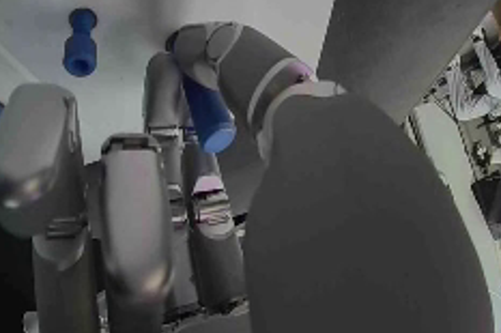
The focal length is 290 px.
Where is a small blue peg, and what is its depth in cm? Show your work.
Position in the image: (82, 39)
Opposite edges: (79, 9), (79, 76)
Apparent size = 76 - 9 = 67 px
Real size ≈ 2.2 cm
Depth = focal length × real size / apparent size = 290 × 2.2 / 67 = 9.5 cm
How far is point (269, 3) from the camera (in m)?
0.140
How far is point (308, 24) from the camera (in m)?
0.165
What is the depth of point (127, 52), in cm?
13.2
